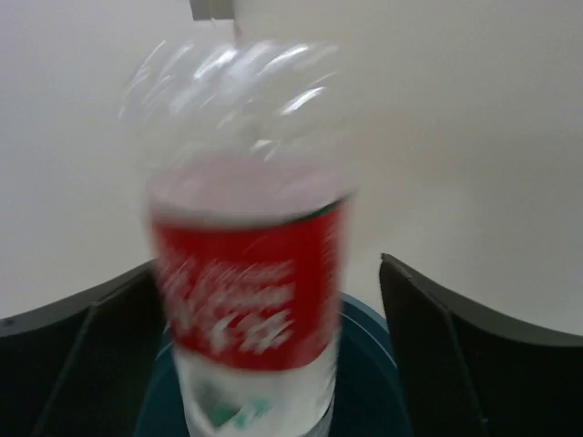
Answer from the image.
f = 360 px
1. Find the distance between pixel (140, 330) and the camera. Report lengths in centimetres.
10.8 centimetres.
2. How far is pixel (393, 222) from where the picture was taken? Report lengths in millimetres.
441 millimetres.
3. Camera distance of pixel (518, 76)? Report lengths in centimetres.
27.9 centimetres.
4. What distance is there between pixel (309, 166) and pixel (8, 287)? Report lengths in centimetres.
42.2 centimetres.
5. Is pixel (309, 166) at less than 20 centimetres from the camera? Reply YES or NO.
NO.
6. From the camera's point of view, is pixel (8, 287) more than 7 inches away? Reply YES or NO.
YES.
